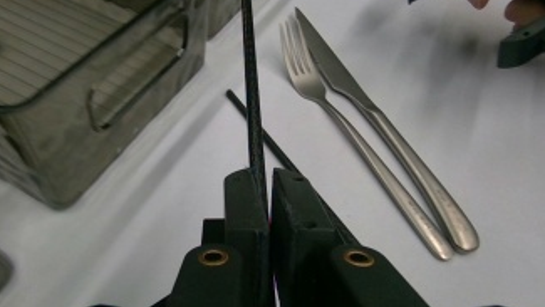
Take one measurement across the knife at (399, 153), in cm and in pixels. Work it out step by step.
Real span ≈ 21.2 cm
Endpoints: (298, 21), (473, 249)
Span in pixels = √((473 - 298)² + (249 - 21)²) = 287 px
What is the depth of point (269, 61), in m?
0.28
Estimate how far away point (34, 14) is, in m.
0.28
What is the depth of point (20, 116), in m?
0.13
